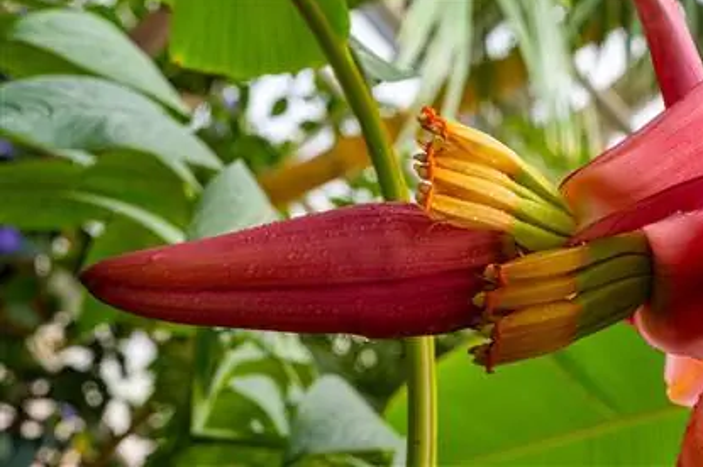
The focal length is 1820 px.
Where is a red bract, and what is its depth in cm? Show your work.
Location: (312, 274)
Edge pixels: (85, 285), (498, 258)
Span in the image = √((498 - 85)² + (285 - 258)²) = 414 px
Physical span ≈ 13.5 cm
Distance from the camera = focal length · physical span / span in the image = 1820 · 13.5 / 414 = 59.3 cm
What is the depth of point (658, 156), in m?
0.601
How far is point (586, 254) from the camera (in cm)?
62.9
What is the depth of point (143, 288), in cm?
58.1
